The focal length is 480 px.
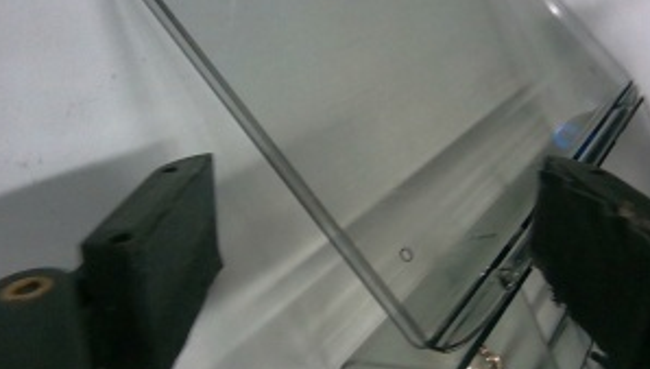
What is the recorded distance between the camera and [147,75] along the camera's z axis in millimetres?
113

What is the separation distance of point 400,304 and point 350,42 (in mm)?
88

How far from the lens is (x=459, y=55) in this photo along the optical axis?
20.0 centimetres

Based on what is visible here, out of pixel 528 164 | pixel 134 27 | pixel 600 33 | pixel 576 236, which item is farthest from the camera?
pixel 600 33

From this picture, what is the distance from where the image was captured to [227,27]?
0.13 m

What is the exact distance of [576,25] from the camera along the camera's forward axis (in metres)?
0.29

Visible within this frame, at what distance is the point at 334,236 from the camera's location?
13.9 cm

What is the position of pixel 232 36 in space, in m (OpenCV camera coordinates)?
(-0.026, -0.041, 0.131)

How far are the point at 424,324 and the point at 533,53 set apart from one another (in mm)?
199

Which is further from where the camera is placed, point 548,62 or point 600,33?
point 600,33

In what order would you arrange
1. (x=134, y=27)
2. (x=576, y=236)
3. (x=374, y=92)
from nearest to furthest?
1. (x=576, y=236)
2. (x=134, y=27)
3. (x=374, y=92)

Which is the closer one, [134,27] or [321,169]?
[134,27]

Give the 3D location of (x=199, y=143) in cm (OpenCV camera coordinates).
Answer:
(-3.1, -1.0, 11.8)

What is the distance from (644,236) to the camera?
7.0cm

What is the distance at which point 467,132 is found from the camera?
19.3cm

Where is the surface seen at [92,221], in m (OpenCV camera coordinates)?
(-0.049, 0.008, 0.100)

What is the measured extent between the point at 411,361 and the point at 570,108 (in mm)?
220

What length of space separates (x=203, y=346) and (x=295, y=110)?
6.9cm

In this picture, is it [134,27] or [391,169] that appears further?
[391,169]

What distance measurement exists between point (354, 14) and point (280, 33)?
3.6 cm

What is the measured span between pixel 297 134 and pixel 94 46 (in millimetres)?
57

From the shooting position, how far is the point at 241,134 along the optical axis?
126mm

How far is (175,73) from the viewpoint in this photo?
118 mm
